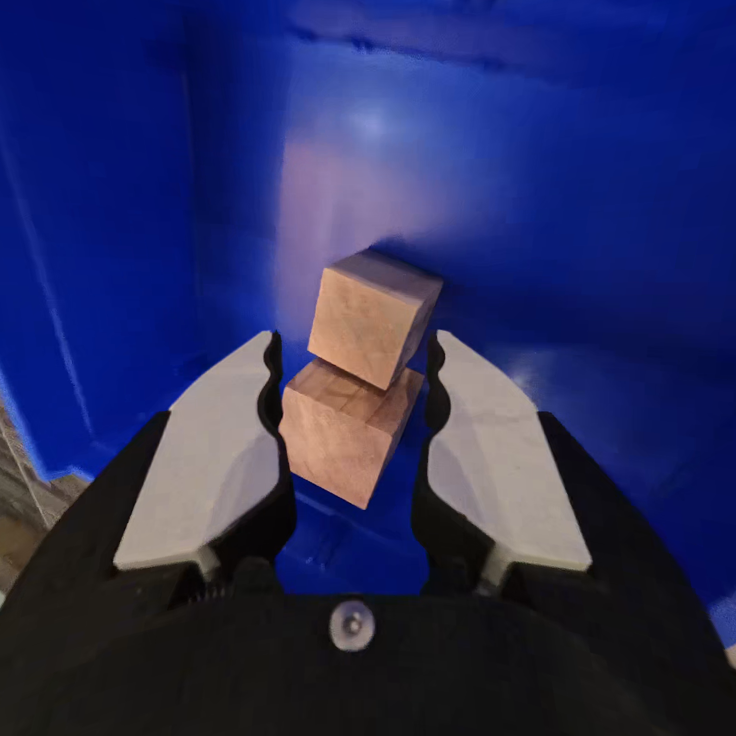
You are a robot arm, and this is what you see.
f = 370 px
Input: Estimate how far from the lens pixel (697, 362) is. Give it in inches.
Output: Roughly 5.7 inches from the viewpoint.
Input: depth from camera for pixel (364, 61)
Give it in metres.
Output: It's 0.139 metres away.
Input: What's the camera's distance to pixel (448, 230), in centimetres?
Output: I'd estimate 15.5 centimetres.
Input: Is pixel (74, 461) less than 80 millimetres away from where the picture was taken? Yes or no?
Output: no
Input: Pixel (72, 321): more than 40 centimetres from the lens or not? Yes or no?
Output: no
